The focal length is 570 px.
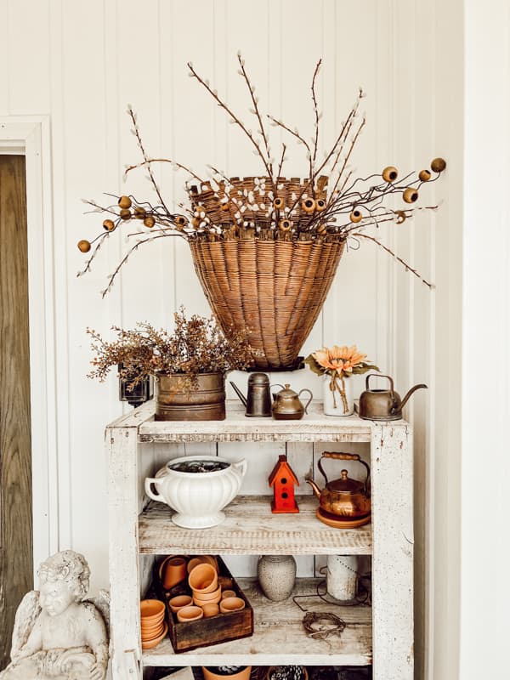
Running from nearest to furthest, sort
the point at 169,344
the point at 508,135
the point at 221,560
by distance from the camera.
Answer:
the point at 508,135 → the point at 169,344 → the point at 221,560

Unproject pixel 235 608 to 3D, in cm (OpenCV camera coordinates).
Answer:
(-5, 68, 143)

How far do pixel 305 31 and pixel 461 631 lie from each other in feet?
5.50

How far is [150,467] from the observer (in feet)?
5.24

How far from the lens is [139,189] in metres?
1.76

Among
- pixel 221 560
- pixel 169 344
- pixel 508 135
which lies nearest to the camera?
pixel 508 135

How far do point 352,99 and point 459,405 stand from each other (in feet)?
3.42

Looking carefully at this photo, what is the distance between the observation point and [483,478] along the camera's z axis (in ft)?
3.84

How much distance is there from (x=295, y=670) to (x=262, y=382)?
79cm

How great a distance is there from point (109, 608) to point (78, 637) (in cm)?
10

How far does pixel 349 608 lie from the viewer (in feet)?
5.03

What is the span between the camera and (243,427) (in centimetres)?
134

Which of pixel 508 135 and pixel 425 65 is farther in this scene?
pixel 425 65

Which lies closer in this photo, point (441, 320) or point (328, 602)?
point (441, 320)

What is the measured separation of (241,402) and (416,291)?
575 millimetres

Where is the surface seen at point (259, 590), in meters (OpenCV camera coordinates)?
(0.01, 0.72, 1.64)

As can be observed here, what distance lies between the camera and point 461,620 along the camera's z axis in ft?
3.88

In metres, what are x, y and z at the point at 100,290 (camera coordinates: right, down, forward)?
(-0.49, -0.16, 1.79)

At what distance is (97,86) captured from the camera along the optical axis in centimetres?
177

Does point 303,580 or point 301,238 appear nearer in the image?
point 301,238

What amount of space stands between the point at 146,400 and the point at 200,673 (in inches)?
31.1

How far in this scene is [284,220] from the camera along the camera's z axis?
4.38 ft

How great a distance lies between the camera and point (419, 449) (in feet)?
4.87
